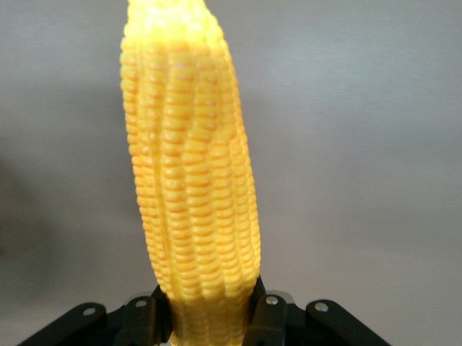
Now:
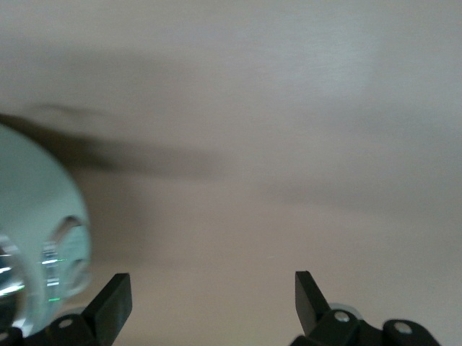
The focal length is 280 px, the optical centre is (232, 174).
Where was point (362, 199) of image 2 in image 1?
[297, 204]
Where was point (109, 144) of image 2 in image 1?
out of view
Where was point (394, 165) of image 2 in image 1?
[333, 158]
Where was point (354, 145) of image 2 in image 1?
[271, 133]
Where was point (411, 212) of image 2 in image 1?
[371, 223]
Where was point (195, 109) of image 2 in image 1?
[71, 98]
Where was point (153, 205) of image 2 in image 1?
[47, 209]
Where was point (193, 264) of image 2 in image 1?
[103, 280]
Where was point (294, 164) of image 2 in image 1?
hidden
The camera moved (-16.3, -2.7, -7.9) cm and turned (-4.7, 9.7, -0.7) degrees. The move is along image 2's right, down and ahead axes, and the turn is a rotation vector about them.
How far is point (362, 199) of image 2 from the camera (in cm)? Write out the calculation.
Match in image 1: (297, 204)
Lens distortion: small
Corrected for the turn = (297, 204) rotated by (4.7, -9.7, 0.7) degrees = (248, 181)
Shift in x = 248 - 362 = -114 px
Pixels from centre = 248 - 232 = 16 px
Depth = (focal length × move right - pixels from centre × move ahead) / shift = (280 × (-16.3) - 16 × (-7.9)) / (-114) = (-4564 - (-126.4)) / (-114) = -4437.6 / (-114) = 38.9 cm
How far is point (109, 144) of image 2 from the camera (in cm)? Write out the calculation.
Match in image 1: out of view, so can't triangulate
Estimated depth ≈ 32.6 cm
